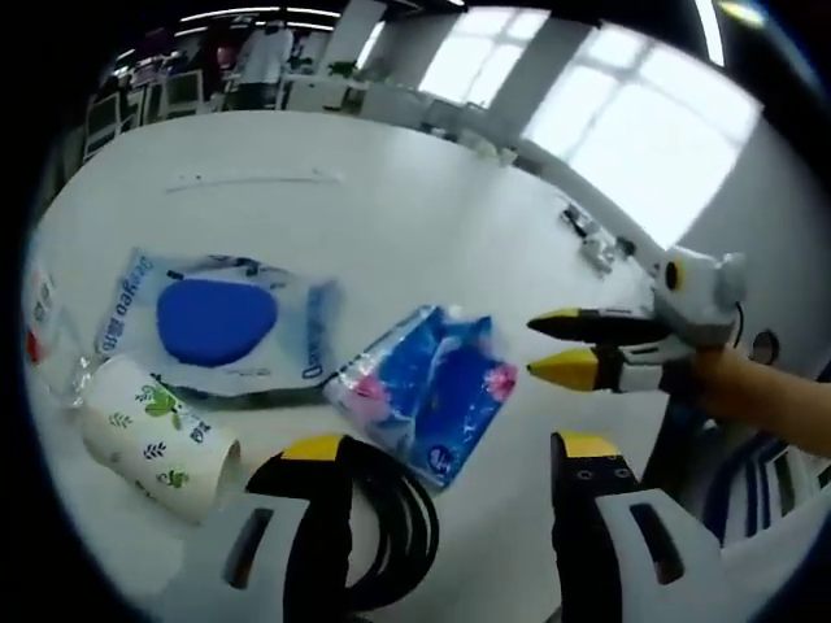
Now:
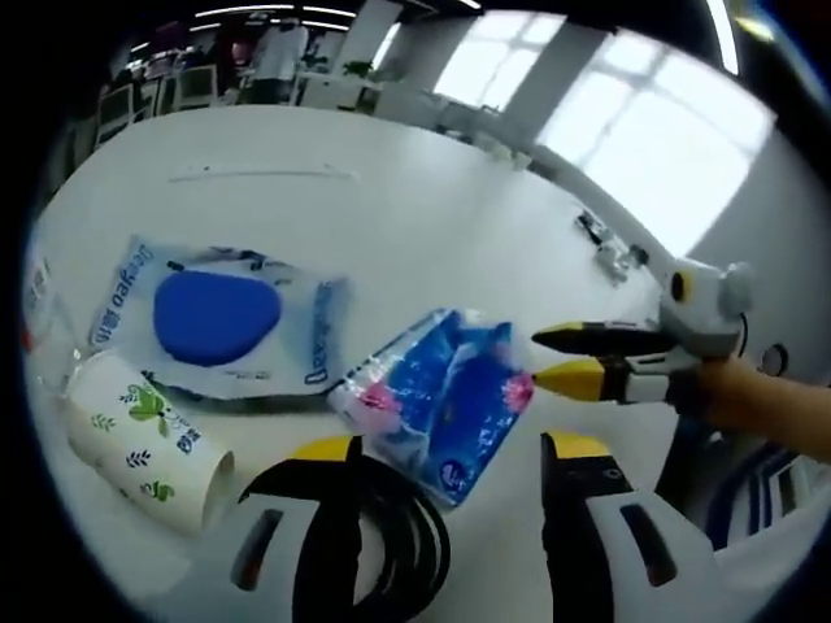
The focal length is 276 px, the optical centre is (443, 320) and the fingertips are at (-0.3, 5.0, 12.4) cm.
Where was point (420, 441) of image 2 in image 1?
[407, 426]
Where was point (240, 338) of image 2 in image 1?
[240, 340]
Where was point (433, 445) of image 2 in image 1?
[419, 430]
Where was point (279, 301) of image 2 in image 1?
[275, 305]
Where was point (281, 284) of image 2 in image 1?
[276, 288]
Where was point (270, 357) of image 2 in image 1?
[269, 356]
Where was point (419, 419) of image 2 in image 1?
[406, 407]
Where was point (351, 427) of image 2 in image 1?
[345, 416]
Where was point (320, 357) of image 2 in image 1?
[314, 354]
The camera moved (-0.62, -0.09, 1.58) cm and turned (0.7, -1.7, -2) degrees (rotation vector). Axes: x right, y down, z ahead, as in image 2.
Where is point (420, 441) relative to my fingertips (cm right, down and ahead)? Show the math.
In image 1: (407, 426)
Lens distortion: too large to triangulate
Depth ≈ 13.1 cm
Right of the camera ≈ -1.2 cm
Down from the camera ≈ 6.2 cm
From the fingertips = (right, down, depth) − fingertips = (-1.2, 6.2, 13.1) − (-0.3, 5.0, 12.4) = (-0.9, 1.2, 0.7) cm
Would closing now pinch that exact spot? maybe
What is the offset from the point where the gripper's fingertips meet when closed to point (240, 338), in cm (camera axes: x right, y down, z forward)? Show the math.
In image 1: (240, 340)
Lens distortion: too large to triangulate
Depth ≈ 14.0 cm
Right of the camera ≈ -12.9 cm
Down from the camera ≈ 1.1 cm
From the fingertips = (right, down, depth) − fingertips = (-12.9, 1.1, 14.0) − (-0.3, 5.0, 12.4) = (-12.6, -3.9, 1.6) cm
Would closing now pinch that exact spot? no
